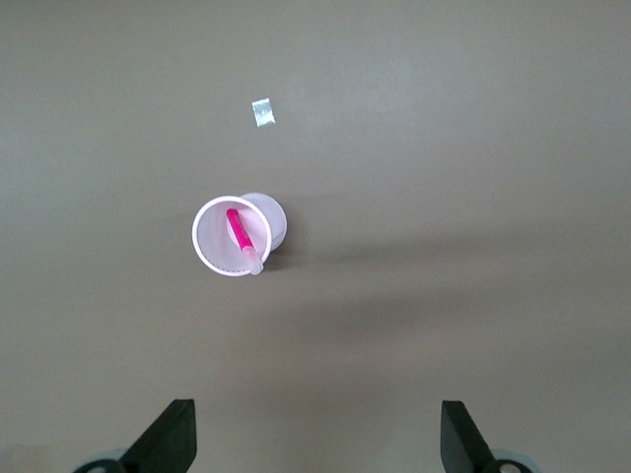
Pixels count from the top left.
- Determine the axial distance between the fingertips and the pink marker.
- ~336 millimetres
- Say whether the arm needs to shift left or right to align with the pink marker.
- Left
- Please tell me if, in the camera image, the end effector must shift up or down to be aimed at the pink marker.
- Up
